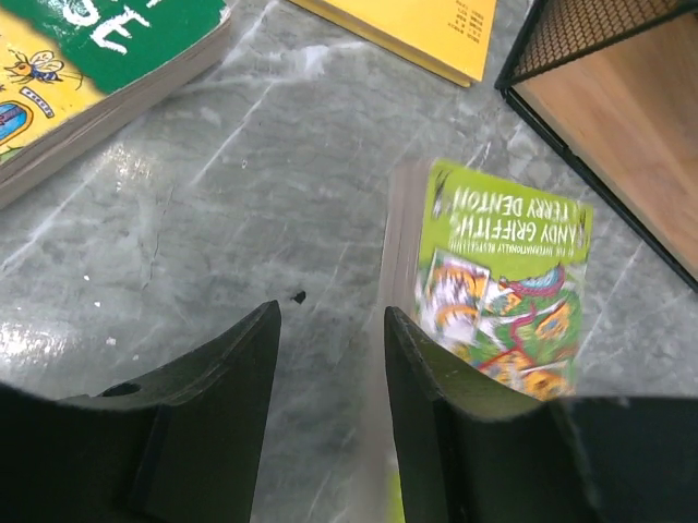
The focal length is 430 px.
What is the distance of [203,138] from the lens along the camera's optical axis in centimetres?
17.6

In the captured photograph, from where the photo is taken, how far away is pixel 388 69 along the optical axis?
0.701 ft

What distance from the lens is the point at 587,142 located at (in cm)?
26.5

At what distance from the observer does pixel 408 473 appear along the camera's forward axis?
9.2cm

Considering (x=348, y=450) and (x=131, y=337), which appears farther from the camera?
(x=348, y=450)

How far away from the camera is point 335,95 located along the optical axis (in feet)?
0.661

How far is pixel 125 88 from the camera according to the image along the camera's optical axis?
0.136 metres

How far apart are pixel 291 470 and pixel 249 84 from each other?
17.7 cm

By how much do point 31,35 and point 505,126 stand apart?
22.6 cm

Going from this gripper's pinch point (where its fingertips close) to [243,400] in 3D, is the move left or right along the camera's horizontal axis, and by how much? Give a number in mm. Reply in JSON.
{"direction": "left", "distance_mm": 19}

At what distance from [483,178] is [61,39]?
0.578 ft

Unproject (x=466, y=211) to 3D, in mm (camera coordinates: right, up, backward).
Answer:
(57, 25, -206)

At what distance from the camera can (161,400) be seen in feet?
0.222

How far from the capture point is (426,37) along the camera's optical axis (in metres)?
0.208

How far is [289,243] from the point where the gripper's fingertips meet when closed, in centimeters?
5.7

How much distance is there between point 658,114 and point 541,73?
0.138m

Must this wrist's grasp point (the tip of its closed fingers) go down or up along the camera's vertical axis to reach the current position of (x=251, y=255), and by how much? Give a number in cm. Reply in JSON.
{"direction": "up", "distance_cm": 2.2}

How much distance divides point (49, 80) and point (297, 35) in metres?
0.105

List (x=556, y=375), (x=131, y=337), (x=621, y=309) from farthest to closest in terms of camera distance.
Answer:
1. (x=621, y=309)
2. (x=556, y=375)
3. (x=131, y=337)

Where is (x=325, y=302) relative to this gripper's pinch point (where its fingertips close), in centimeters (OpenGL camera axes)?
(-0.5, -0.1, -5.5)

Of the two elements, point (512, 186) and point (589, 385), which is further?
point (589, 385)

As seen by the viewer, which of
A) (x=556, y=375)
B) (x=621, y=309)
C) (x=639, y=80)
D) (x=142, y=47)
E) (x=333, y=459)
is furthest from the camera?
(x=621, y=309)

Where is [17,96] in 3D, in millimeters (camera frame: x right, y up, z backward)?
(-96, 49, -122)

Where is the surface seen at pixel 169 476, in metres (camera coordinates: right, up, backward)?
(-0.026, -0.031, -0.062)

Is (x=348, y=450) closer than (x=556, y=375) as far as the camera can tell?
Yes

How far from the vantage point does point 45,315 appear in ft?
0.506

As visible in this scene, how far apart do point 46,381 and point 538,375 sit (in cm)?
23.2
